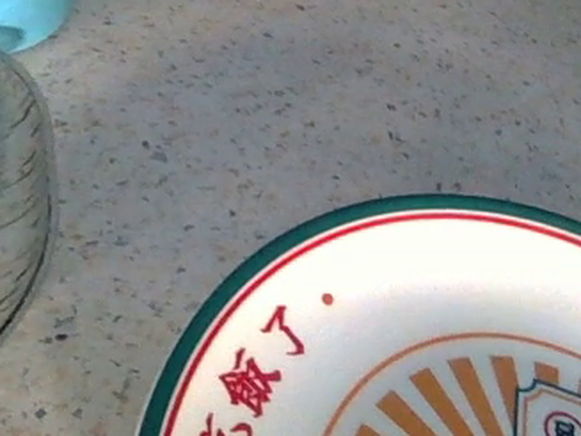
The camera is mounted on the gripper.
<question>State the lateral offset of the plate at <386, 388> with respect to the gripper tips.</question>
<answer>right 0.034 m</answer>
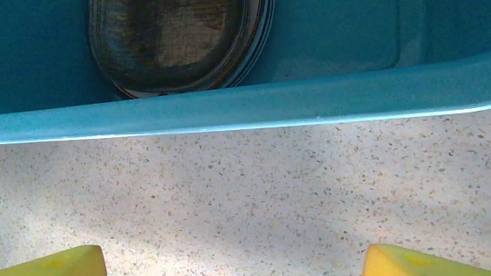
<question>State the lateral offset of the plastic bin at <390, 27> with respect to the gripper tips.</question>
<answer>right 0.120 m</answer>
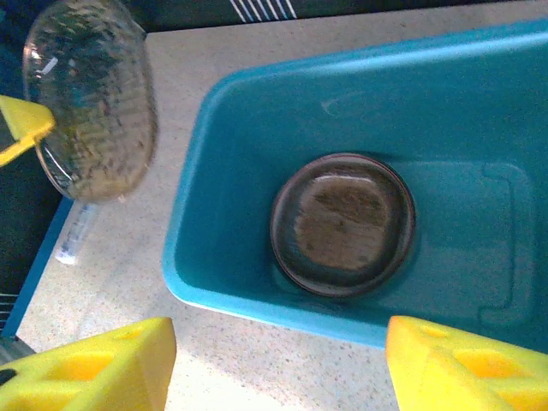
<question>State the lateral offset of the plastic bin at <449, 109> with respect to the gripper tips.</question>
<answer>right 0.157 m</answer>
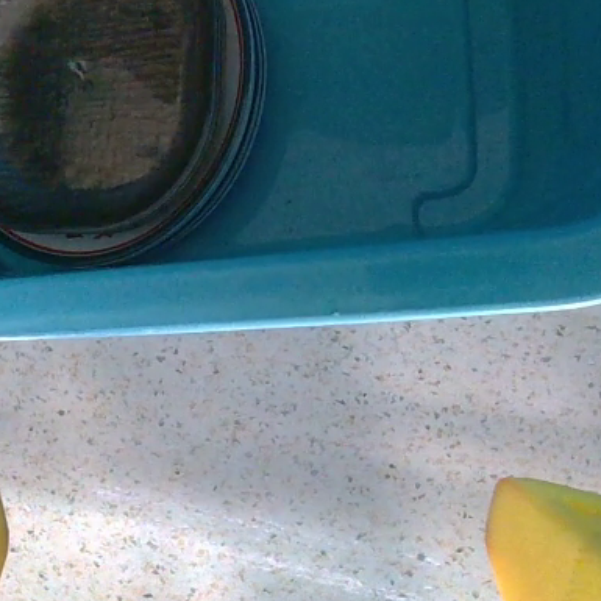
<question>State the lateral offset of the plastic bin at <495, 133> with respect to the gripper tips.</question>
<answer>right 0.112 m</answer>
